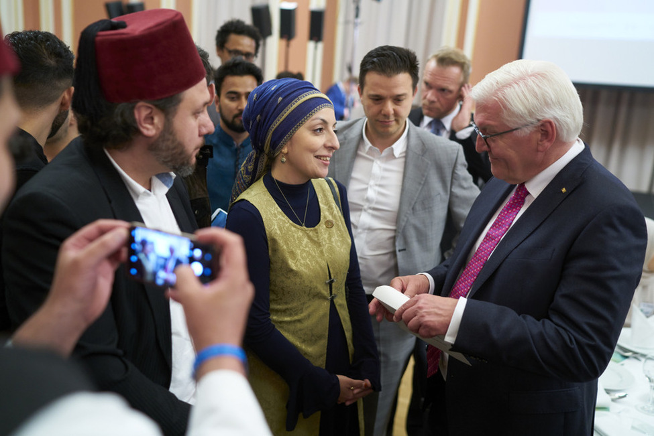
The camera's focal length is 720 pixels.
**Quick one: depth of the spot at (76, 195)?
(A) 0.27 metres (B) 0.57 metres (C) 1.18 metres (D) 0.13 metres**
C

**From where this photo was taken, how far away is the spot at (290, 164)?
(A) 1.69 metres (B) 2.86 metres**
A

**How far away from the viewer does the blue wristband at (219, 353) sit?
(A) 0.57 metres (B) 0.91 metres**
B

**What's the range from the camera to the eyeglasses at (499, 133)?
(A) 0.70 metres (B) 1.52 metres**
B

